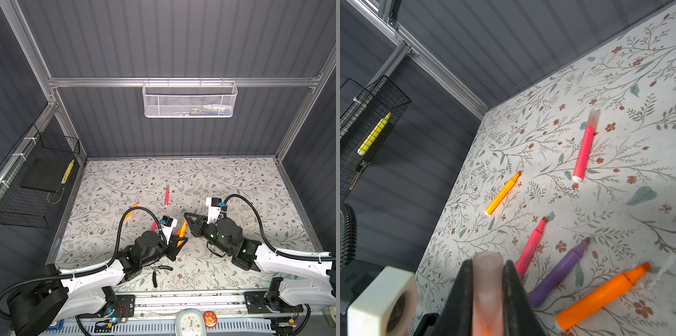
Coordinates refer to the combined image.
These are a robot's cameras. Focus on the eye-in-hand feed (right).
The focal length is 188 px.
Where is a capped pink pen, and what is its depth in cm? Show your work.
Location: (584, 149)
Opposite edges: (576, 183), (595, 110)
Apparent size = sqrt((595 - 576)**2 + (183 - 110)**2) = 75 px
Physical size ~ 13.6 cm
Depth = focal length * physical size / apparent size = 188 * 13.6 / 75 = 34.1 cm
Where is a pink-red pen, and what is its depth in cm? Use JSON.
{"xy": [533, 247], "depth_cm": 30.2}
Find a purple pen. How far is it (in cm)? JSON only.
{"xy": [560, 273], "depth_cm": 25.0}
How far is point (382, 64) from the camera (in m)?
0.632
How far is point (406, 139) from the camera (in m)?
0.652
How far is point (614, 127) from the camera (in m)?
0.308
